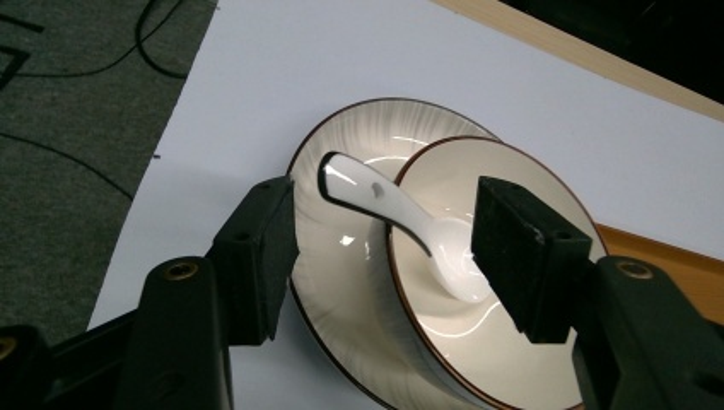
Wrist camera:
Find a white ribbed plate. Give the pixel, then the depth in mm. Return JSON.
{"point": [342, 257], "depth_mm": 187}

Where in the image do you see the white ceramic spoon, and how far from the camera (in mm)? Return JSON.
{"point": [388, 214], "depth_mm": 128}

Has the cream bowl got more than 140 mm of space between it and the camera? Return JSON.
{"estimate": true}

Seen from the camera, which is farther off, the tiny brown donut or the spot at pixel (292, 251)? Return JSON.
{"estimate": null}

